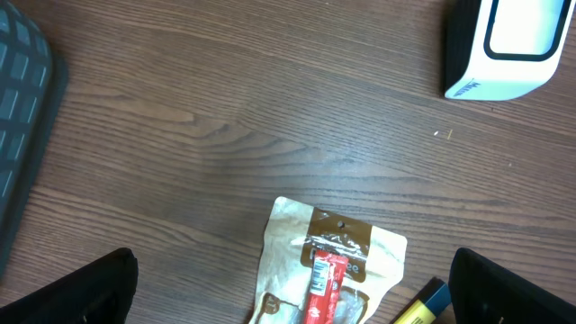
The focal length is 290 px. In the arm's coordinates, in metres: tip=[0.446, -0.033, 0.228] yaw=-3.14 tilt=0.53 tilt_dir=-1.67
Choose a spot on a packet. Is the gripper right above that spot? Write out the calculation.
Packet: at (307, 229)
Where the gripper would land: (276, 207)
Gap right in the image ≈ 0.033 m
Gap up in the image ≈ -0.023 m
Image right, in the arm's axes = (cos(yaw), sin(yaw)) = (cos(-3.14), sin(-3.14)) = (-1.000, -0.002)
Image up, in the arm's axes = (-sin(yaw), cos(yaw)) = (0.002, -1.000)
Move = gap right × image right + gap up × image up = 0.033 × (-1.000, -0.002) + (-0.023) × (0.002, -1.000) = (-0.033, 0.023) m
Target = tip + move = (0.446, -0.033) + (-0.033, 0.023) = (0.413, -0.010) m
Distance to move = √((-0.033)² + 0.023²) = 0.040 m
Lined up (within 0.02 m)? 0.040 ≥ 0.02, so no
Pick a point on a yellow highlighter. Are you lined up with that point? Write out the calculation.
Yellow highlighter: at (433, 301)
Where the gripper would land: (276, 207)
Gap right in the image ≈ 0.171 m
Gap up in the image ≈ -0.099 m
Image right, in the arm's axes = (cos(yaw), sin(yaw)) = (cos(-3.14), sin(-3.14)) = (-1.000, -0.002)
Image up, in the arm's axes = (-sin(yaw), cos(yaw)) = (0.002, -1.000)
Move = gap right × image right + gap up × image up = 0.171 × (-1.000, -0.002) + (-0.099) × (0.002, -1.000) = (-0.171, 0.099) m
Target = tip + move = (0.446, -0.033) + (-0.171, 0.099) = (0.275, 0.066) m
Distance to move = √((-0.171)² + 0.099²) = 0.198 m
Lined up (within 0.02 m)? 0.198 ≥ 0.02, so no
